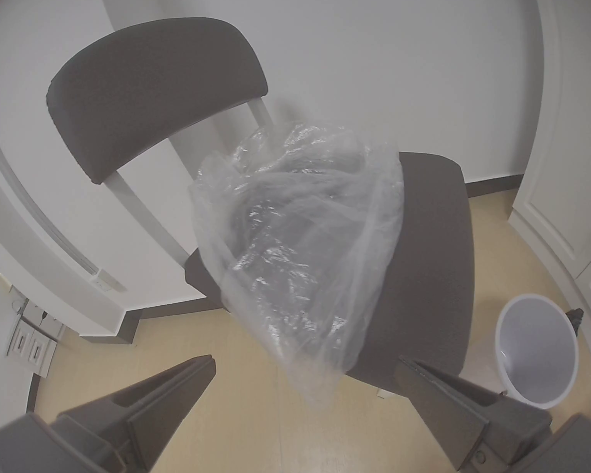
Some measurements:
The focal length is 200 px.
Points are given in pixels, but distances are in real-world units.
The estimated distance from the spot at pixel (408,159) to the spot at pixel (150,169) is 0.52 metres.
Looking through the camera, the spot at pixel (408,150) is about 0.66 metres away.
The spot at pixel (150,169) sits 0.38 metres from the camera.
